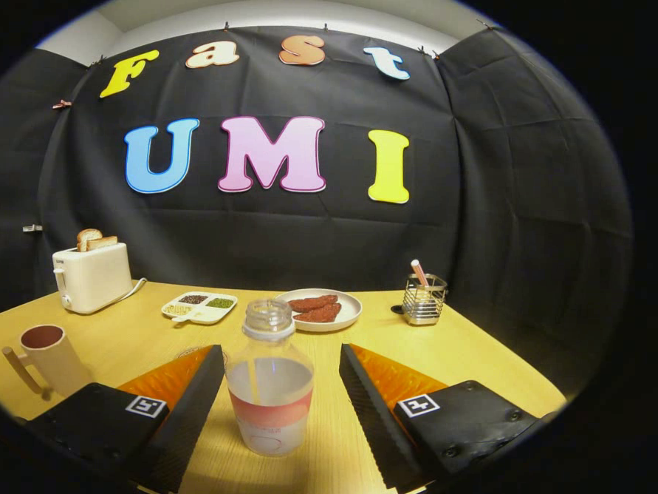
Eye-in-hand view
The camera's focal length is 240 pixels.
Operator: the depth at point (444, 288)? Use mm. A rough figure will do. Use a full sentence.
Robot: The distance from the camera to point (444, 288) is 429 millimetres.
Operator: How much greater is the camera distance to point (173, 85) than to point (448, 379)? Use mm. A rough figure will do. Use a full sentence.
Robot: Point (173, 85) is farther from the camera than point (448, 379) by 311 millimetres.
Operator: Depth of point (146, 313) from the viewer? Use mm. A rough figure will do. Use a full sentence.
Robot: Point (146, 313) lies at roughly 404 millimetres from the camera.
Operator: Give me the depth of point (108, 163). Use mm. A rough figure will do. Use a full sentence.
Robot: The estimated depth of point (108, 163) from the camera is 583 millimetres.
